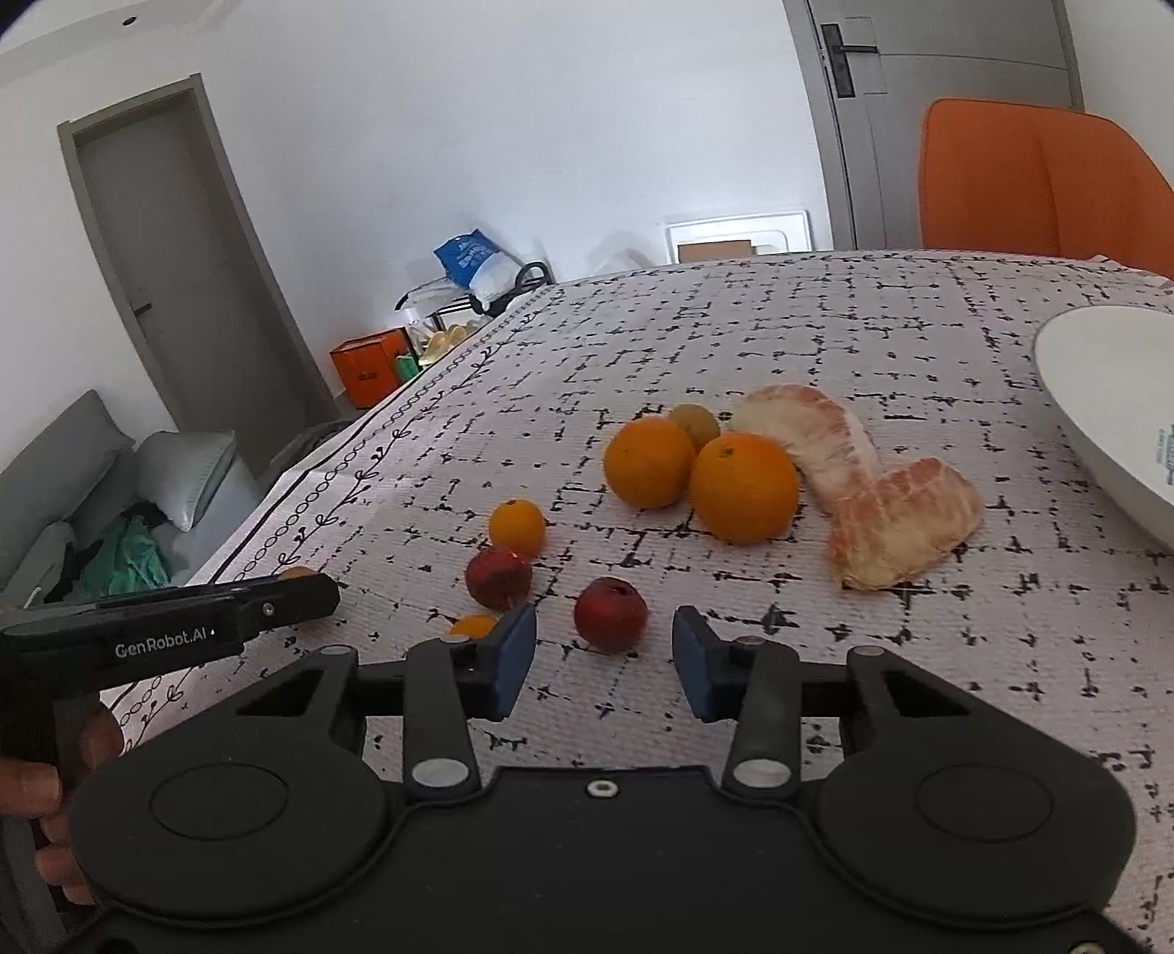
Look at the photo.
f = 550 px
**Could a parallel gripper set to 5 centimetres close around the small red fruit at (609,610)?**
yes

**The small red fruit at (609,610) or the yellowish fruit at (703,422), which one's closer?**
the small red fruit

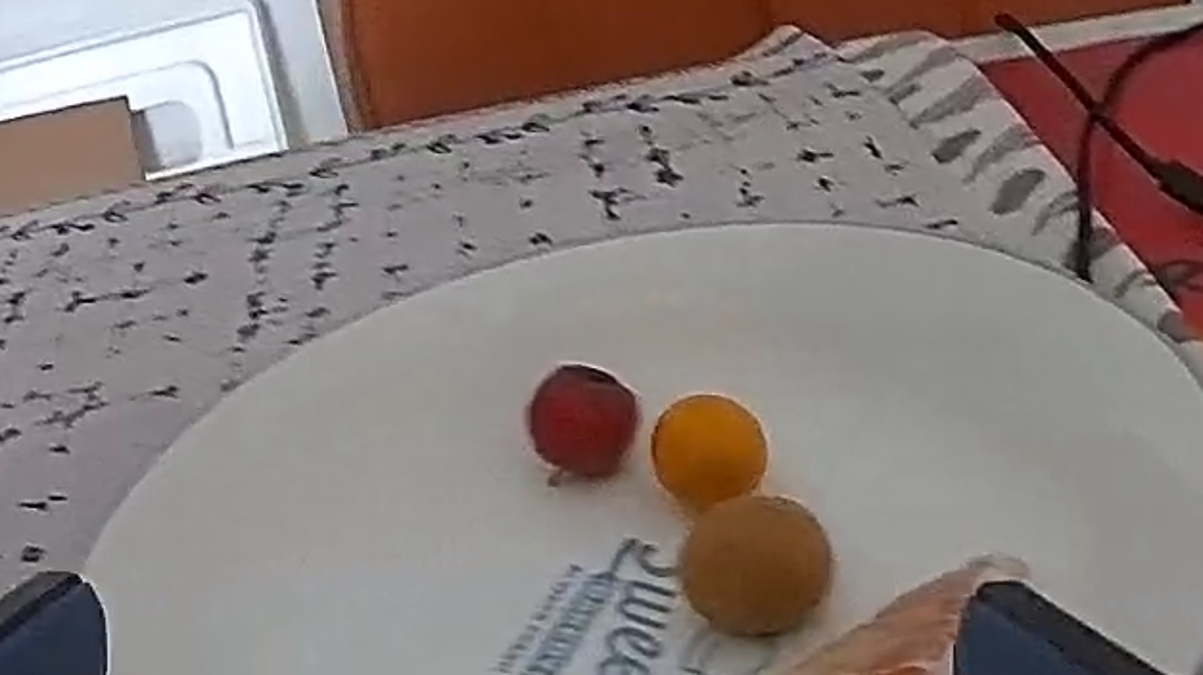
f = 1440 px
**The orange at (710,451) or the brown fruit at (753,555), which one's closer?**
the brown fruit

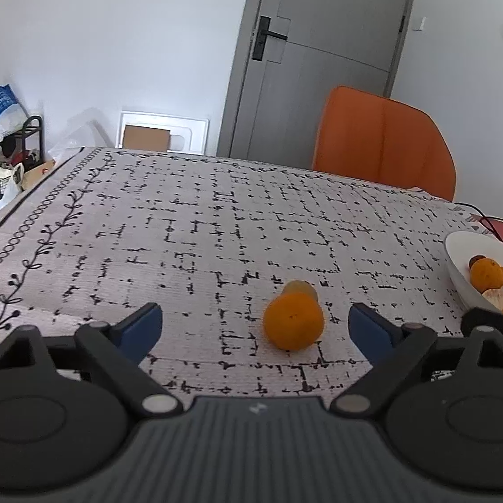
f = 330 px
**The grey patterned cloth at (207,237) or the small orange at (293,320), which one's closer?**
the small orange

